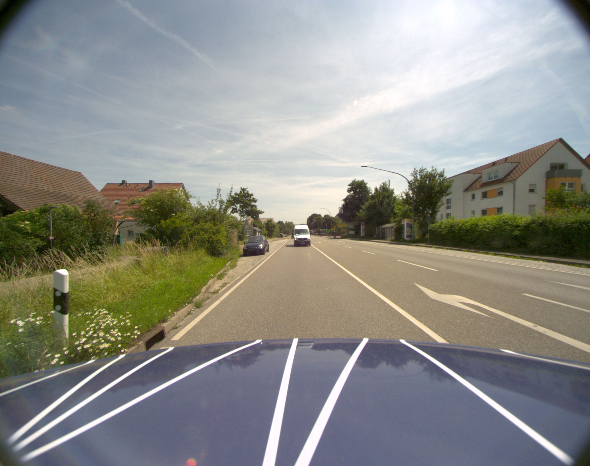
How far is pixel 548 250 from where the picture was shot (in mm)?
10821

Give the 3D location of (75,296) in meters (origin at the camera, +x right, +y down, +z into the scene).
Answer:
(-4.26, 1.19, 4.00)

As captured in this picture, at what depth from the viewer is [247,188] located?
29.7 meters

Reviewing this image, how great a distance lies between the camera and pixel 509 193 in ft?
94.6

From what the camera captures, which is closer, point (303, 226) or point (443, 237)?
point (443, 237)

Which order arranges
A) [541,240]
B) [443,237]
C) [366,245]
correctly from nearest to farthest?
1. [541,240]
2. [443,237]
3. [366,245]

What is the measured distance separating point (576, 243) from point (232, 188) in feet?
60.2

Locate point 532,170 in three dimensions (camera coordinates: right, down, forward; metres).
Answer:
(31.77, -8.70, 27.88)

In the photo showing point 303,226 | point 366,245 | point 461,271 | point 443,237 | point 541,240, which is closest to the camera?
point 461,271

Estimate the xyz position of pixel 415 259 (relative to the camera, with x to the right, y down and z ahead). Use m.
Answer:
(6.70, 1.36, 11.63)

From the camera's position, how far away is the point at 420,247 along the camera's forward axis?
2041 centimetres

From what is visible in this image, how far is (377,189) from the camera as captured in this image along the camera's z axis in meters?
39.8

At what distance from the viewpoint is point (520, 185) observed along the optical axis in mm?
27939

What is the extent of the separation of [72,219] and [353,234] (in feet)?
158

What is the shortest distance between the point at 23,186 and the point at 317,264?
28.8 m

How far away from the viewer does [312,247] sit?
75.6 ft

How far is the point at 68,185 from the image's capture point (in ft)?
79.5

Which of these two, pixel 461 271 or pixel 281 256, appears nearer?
pixel 461 271

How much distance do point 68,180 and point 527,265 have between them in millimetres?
41344

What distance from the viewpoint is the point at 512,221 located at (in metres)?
12.9

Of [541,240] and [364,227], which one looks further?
[364,227]

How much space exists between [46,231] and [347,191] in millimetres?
49680

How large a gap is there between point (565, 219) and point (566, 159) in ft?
99.5
